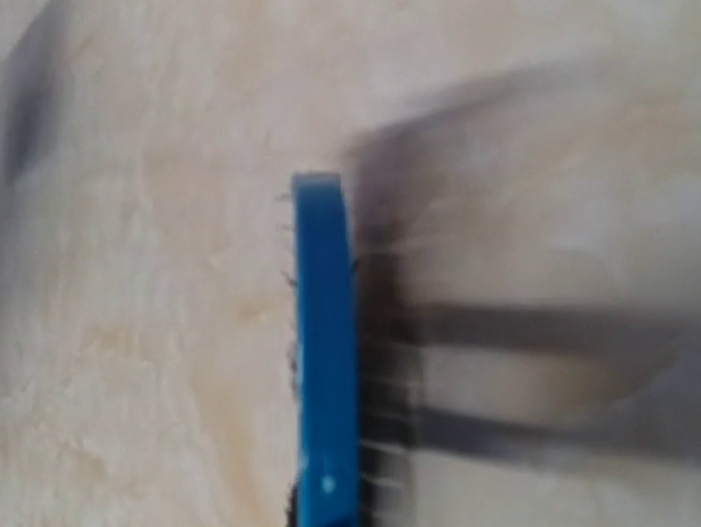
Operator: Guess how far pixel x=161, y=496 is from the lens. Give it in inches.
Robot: ~10.0 in
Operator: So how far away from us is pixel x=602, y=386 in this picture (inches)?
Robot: ~5.2 in
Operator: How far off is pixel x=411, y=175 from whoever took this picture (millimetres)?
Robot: ~172 mm
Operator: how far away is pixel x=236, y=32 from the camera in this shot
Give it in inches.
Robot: ~9.2 in
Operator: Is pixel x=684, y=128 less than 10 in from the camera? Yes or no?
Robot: Yes
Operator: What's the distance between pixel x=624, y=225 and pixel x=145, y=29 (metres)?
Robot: ~0.211 m
